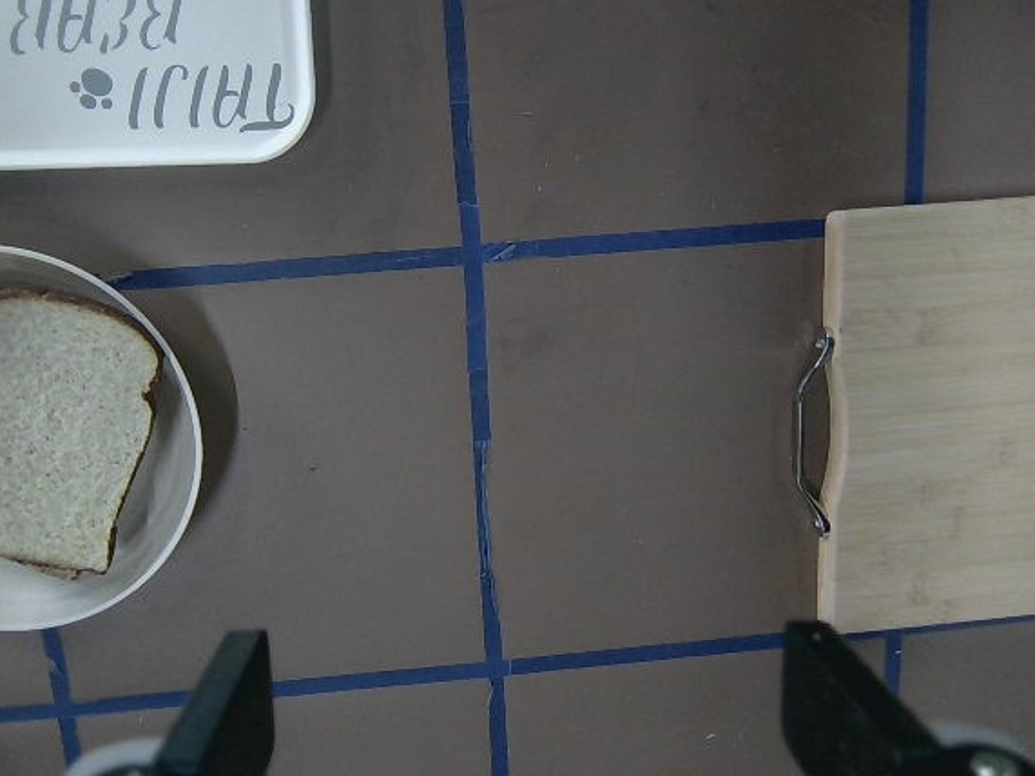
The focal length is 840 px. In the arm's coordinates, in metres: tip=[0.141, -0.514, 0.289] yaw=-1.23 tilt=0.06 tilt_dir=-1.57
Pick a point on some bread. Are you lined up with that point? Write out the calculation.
Bread: pixel (29, 421)
Spot straight below the gripper: (449, 377)
Gap right in the image ≈ -0.203 m
Gap up in the image ≈ -0.009 m
Image right, in the arm's axes = (cos(yaw), sin(yaw)) = (cos(-1.23), sin(-1.23)) = (0.334, -0.942)
Image up, in the arm's axes = (-sin(yaw), cos(yaw)) = (0.942, 0.334)
Move = gap right · image right + gap up · image up = -0.203 · (0.334, -0.942) + (-0.009) · (0.942, 0.334) = (-0.076, 0.188) m
Goal = tip + move = (0.141, -0.514) + (-0.076, 0.188) = (0.065, -0.326) m
Distance to move = √((-0.076)² + 0.188²) = 0.203 m
Lined up (within 0.02 m)? 0.203 ≥ 0.02, so no
